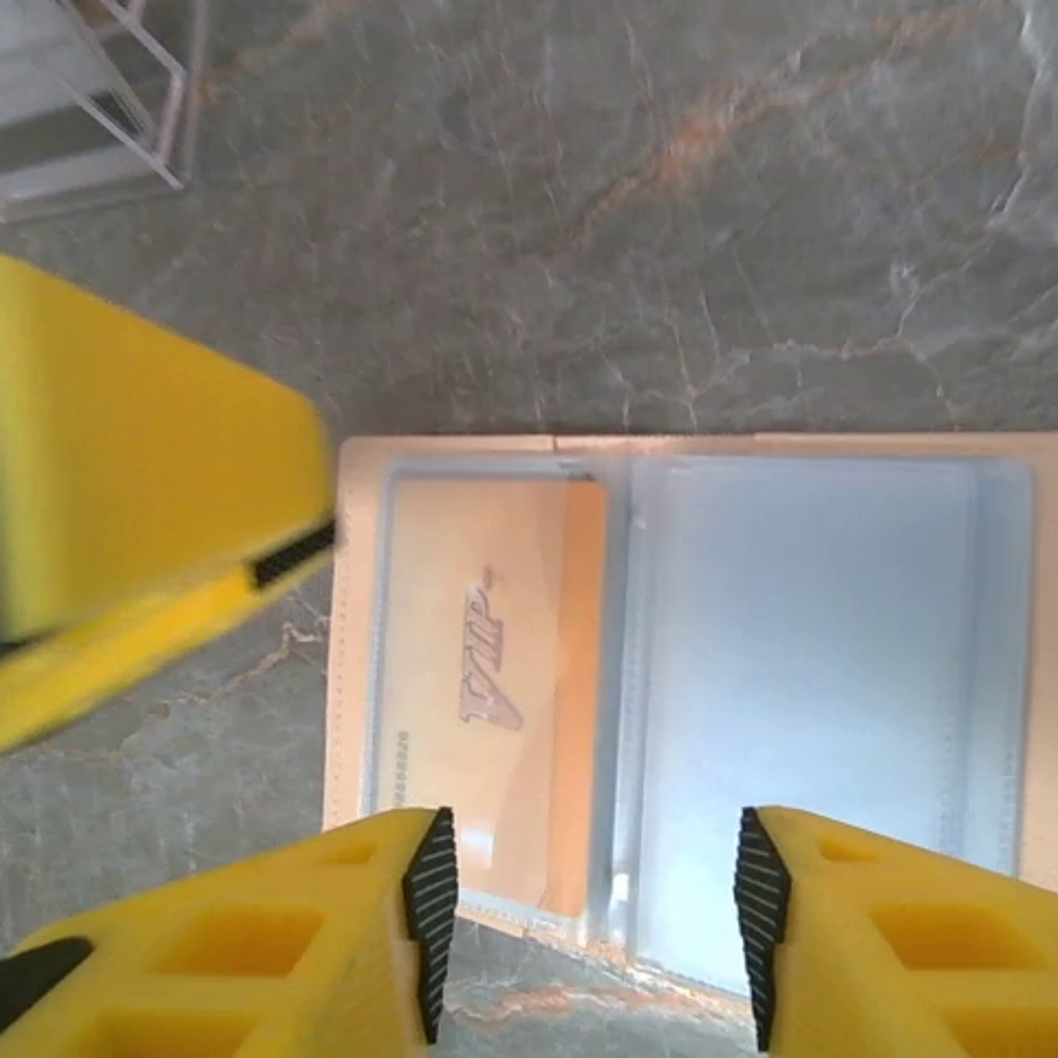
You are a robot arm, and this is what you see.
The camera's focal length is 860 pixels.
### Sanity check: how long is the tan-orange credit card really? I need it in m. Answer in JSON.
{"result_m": 0.087}

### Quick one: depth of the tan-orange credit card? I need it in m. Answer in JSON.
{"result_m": 0.179}

